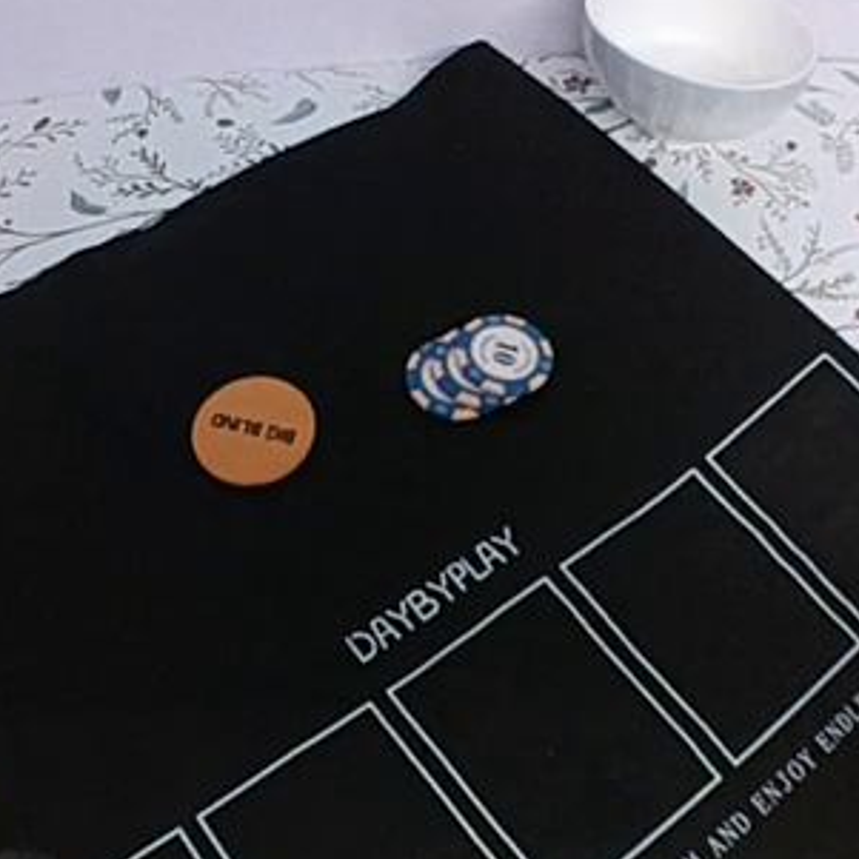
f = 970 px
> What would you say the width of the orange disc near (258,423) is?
4.9 cm
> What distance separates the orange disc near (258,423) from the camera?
37.3 cm
